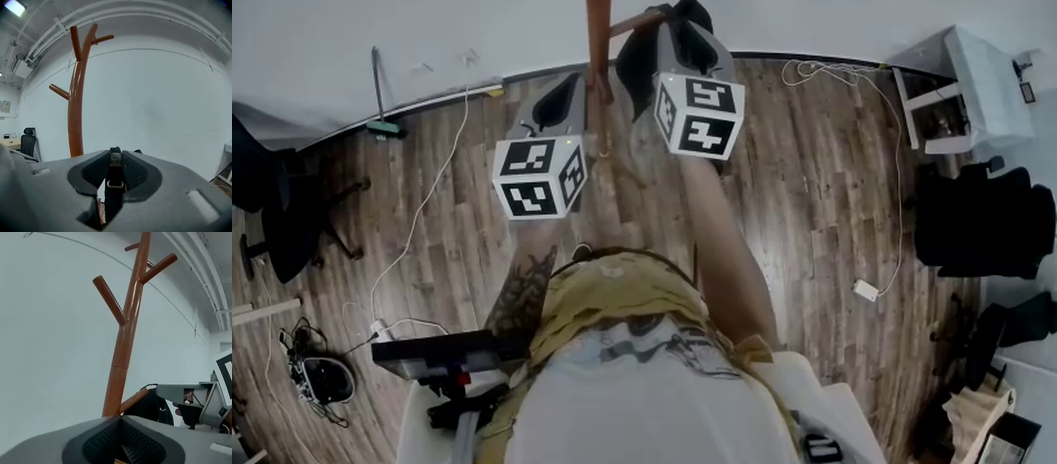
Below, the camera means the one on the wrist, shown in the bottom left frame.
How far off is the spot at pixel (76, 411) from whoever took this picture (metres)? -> Roughly 0.521 metres
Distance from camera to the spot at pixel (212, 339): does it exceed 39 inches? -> Yes
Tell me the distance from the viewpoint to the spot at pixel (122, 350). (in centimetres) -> Roughly 17.3 centimetres
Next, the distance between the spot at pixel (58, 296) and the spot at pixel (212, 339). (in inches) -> Roughly 132.6 inches
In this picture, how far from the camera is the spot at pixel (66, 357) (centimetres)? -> Roughly 53.6 centimetres
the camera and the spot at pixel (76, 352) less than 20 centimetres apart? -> No
